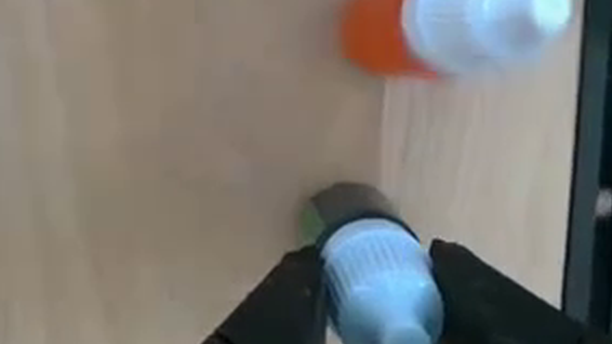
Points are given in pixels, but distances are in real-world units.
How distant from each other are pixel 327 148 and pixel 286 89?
14 millimetres

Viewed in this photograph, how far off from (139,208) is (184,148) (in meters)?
0.013

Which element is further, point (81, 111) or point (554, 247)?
point (554, 247)

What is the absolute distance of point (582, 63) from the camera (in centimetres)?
14.7

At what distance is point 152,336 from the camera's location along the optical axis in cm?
12.7

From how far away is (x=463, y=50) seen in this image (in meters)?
0.096

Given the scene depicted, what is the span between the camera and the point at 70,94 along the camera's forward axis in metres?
0.116

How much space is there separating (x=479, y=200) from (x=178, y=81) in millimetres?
65

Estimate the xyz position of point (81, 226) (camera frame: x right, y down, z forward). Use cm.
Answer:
(-3.9, 0.9, 12.0)

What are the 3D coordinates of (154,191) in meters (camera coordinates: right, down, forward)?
(-0.027, 0.003, 0.123)

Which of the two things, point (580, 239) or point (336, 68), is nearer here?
point (336, 68)

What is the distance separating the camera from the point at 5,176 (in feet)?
0.377

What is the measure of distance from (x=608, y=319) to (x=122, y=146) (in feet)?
0.380

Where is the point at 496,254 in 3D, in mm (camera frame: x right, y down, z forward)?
(40, 17, 147)

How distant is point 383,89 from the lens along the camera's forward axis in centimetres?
13.3

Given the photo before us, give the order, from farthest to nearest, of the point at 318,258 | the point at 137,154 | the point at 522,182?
the point at 522,182
the point at 137,154
the point at 318,258

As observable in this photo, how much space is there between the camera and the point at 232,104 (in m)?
0.125

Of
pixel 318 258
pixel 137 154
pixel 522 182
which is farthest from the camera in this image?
pixel 522 182

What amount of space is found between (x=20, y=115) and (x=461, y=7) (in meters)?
0.072

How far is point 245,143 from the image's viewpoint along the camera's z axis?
0.127 metres

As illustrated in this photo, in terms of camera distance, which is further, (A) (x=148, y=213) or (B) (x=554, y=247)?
(B) (x=554, y=247)

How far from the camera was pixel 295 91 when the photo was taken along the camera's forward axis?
128 millimetres

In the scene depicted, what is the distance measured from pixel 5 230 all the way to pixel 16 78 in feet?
0.083
